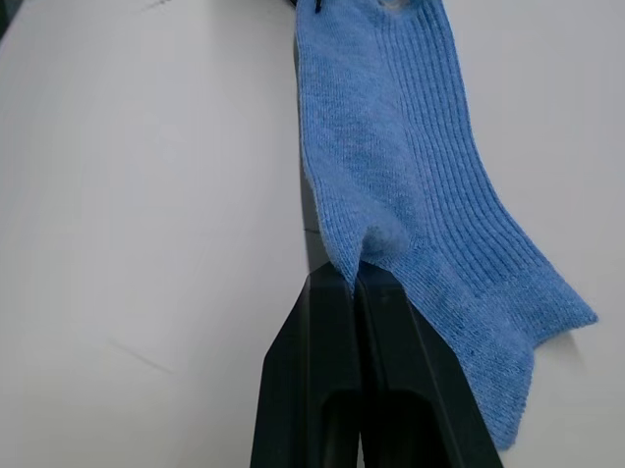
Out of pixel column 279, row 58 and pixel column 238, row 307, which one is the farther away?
pixel column 279, row 58
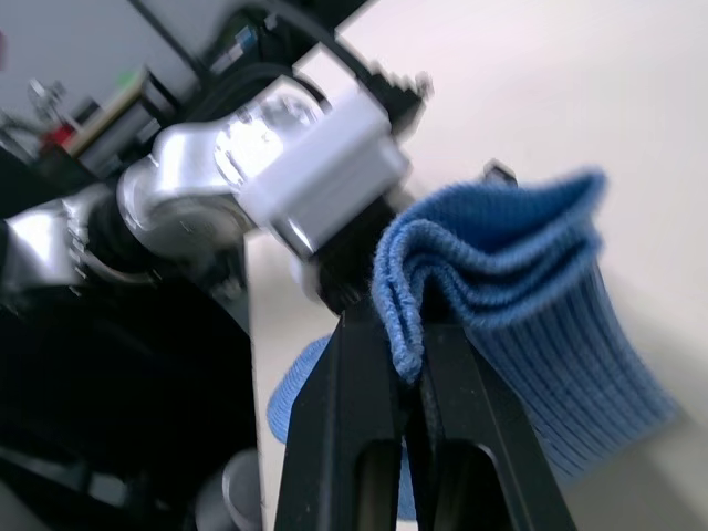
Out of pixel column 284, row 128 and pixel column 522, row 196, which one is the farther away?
pixel column 284, row 128
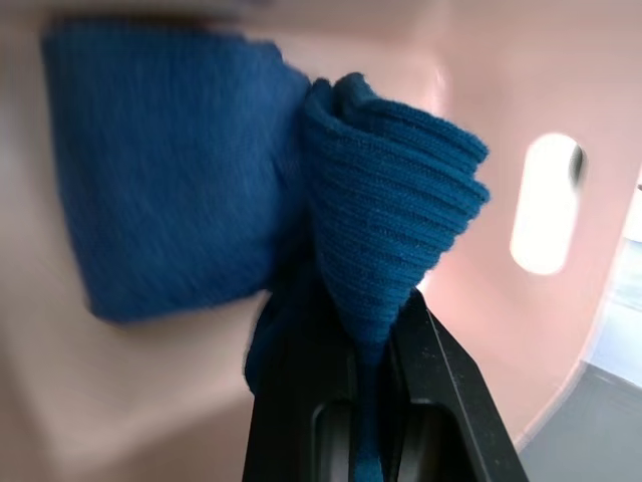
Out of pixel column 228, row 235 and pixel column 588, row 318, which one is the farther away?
pixel column 588, row 318
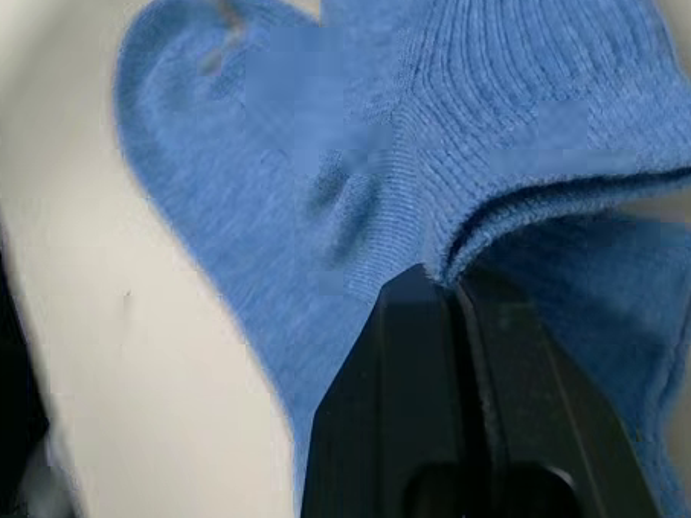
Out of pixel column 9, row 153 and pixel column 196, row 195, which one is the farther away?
pixel column 9, row 153
